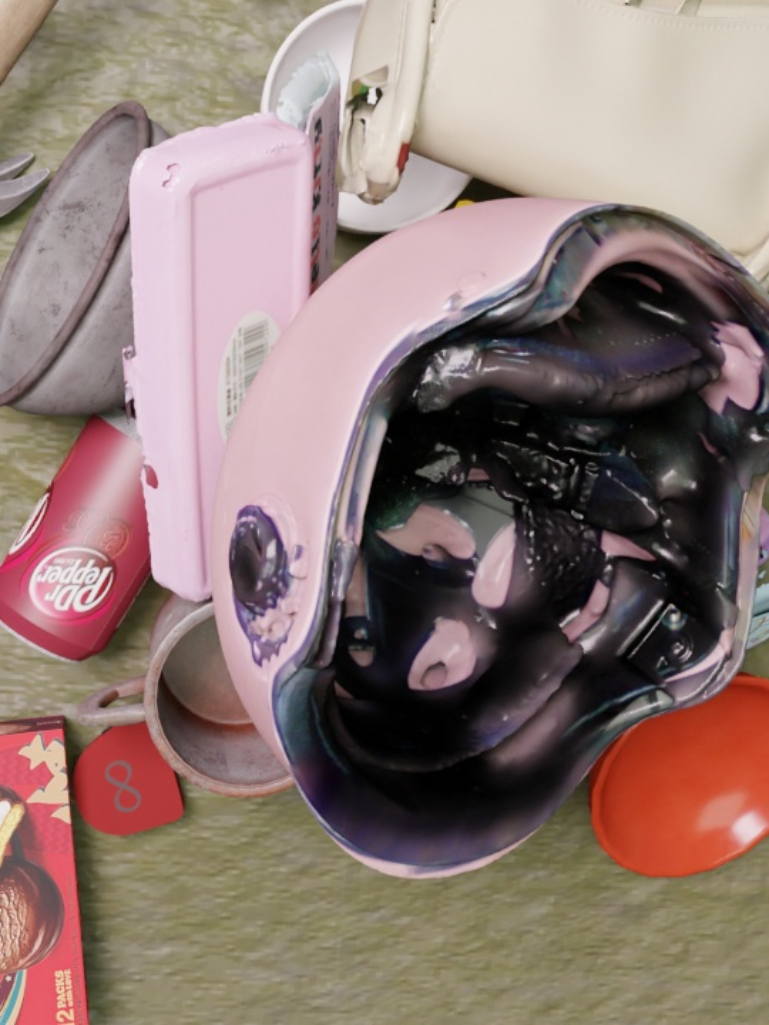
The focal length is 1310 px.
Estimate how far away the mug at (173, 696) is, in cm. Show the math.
Edges: (148, 663), (293, 784)
Physical size ≈ 8.9 cm
Size in the image = sqrt((293 - 148)^2 + (784 - 663)^2) = 189 px
Depth = focal length * physical size / size in the image = 1310 * 8.9 / 189 = 61.7 cm
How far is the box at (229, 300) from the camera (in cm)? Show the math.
Edges: (226, 123), (209, 597)
Physical size ≈ 19.8 cm
Size in the image = sqrt((226 - 209)^2 + (597 - 123)^2) = 474 px
Depth = focal length * physical size / size in the image = 1310 * 19.8 / 474 = 54.7 cm
